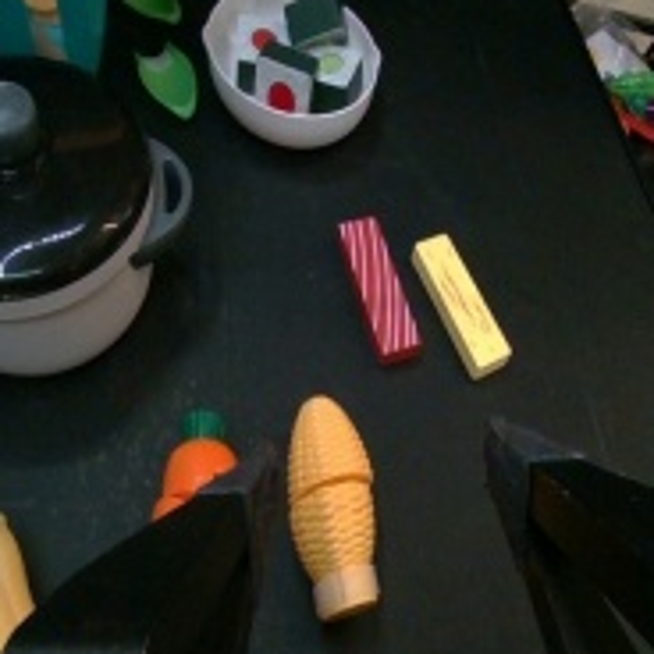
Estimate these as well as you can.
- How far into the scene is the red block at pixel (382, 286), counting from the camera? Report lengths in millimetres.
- 323 millimetres
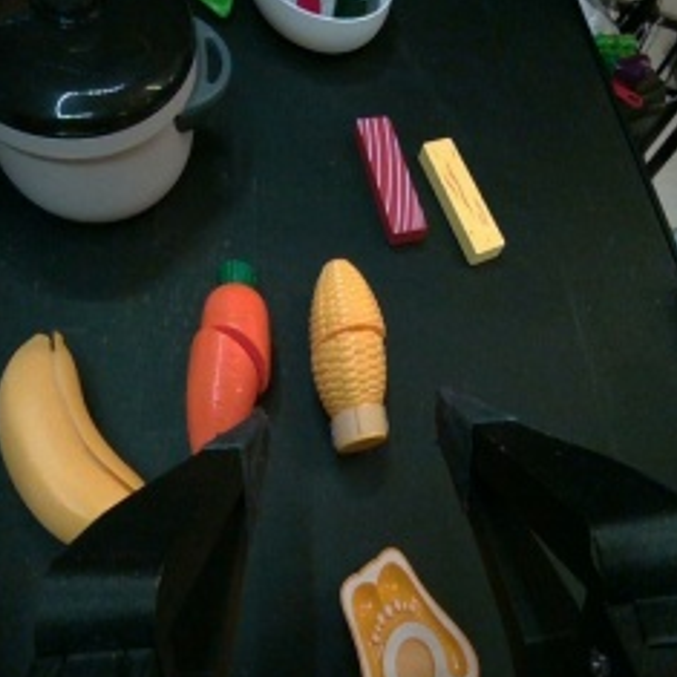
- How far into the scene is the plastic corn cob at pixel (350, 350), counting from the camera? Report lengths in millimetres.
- 214 millimetres
